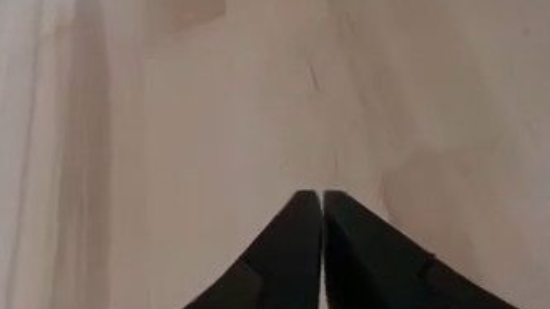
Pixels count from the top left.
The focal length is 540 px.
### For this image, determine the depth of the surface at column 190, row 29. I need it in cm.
26 centimeters

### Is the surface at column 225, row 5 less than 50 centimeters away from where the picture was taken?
yes

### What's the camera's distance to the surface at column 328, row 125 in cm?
20 centimeters

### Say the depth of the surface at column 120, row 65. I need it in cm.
26 centimeters

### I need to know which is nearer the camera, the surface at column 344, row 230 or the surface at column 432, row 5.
the surface at column 344, row 230

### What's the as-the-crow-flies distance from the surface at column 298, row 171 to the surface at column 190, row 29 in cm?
10 centimeters

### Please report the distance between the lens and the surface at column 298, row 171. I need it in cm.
20 centimeters

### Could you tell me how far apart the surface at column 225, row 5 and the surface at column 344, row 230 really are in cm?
19 centimeters

